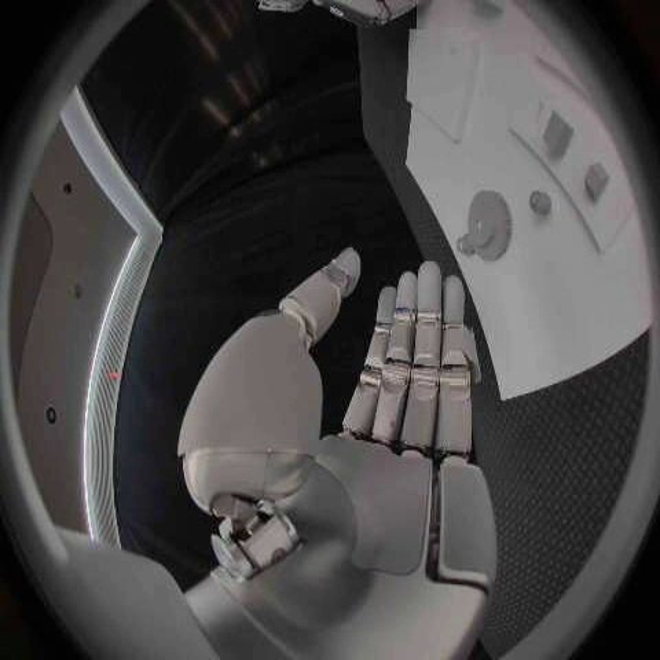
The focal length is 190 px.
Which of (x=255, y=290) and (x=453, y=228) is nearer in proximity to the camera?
(x=453, y=228)

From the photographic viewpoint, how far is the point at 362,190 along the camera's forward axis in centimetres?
91.9

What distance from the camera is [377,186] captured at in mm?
918

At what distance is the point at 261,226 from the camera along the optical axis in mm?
945

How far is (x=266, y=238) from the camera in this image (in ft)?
2.982

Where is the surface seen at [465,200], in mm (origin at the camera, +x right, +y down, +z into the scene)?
(164, -129, 175)

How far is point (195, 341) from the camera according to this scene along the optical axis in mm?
795

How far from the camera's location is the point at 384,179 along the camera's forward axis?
0.915m

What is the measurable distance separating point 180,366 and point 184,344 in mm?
96

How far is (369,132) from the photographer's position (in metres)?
0.466

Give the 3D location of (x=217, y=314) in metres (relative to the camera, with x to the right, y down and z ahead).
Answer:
(-0.568, -0.064, 0.819)

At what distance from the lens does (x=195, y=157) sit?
88.7 centimetres

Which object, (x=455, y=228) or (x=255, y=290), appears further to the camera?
(x=255, y=290)

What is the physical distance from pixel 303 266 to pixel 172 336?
32.45 inches

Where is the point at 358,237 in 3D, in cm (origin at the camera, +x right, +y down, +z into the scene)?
(11.7, -35.0, 83.1)

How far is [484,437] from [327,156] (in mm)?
1397

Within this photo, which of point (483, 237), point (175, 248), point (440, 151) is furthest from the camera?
point (175, 248)

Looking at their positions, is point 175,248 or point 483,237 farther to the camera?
point 175,248

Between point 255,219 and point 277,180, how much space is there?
0.292 metres

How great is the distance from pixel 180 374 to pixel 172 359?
0.116 meters

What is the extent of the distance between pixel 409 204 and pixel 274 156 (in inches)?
46.04

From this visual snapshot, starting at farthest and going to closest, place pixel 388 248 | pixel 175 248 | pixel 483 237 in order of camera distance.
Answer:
pixel 175 248 > pixel 388 248 > pixel 483 237

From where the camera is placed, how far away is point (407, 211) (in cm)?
36.4
